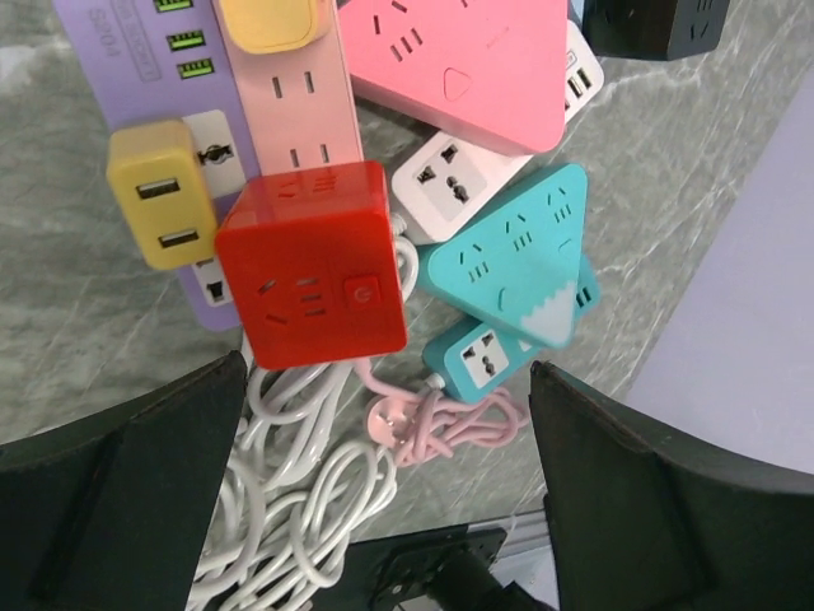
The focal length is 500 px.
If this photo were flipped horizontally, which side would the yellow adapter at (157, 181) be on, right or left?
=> Right.
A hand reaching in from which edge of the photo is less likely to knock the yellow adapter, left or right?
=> Right.
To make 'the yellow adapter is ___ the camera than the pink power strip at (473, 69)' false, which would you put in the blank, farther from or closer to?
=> Farther from.
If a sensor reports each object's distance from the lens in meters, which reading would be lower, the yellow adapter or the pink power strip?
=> The yellow adapter.
